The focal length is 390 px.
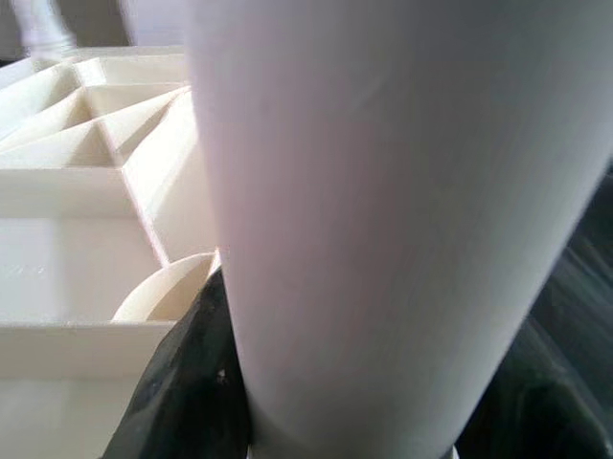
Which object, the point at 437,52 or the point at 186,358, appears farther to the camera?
the point at 186,358

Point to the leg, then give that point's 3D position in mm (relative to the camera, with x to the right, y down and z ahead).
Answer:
[402, 211], at (11, -1, 45)

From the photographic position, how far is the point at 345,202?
45mm

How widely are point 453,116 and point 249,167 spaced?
24 mm

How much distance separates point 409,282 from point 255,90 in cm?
3.0

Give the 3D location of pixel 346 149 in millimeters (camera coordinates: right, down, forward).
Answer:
(4, -8, 42)

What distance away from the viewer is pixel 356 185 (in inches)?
1.71

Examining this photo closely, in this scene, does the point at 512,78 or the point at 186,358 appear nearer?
the point at 512,78

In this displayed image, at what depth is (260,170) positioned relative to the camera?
0.047 meters

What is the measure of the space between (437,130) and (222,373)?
4.4 cm

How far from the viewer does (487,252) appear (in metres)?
0.048

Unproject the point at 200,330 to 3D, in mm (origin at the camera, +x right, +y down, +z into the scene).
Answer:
(-16, 17, 61)

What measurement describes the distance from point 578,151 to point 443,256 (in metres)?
0.019

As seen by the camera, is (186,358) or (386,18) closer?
(386,18)

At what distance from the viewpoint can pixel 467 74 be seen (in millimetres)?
37

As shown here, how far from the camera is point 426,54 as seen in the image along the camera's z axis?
0.037 m

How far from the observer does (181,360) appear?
5.8 cm

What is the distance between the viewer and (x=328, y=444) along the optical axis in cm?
5.7
